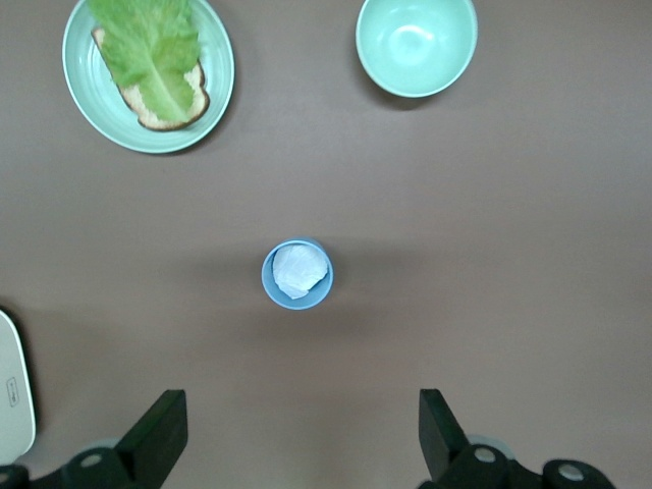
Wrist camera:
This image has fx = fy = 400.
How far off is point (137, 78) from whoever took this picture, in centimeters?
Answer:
About 46.2 centimeters from the camera.
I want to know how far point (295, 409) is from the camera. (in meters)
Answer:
That's 0.581 meters.
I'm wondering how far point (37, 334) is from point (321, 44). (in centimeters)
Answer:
Just about 55.1 centimeters.
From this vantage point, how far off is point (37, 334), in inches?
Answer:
Close to 21.6 inches.
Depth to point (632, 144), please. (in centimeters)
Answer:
Close to 52.3 centimeters.
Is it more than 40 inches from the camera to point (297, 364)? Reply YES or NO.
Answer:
NO
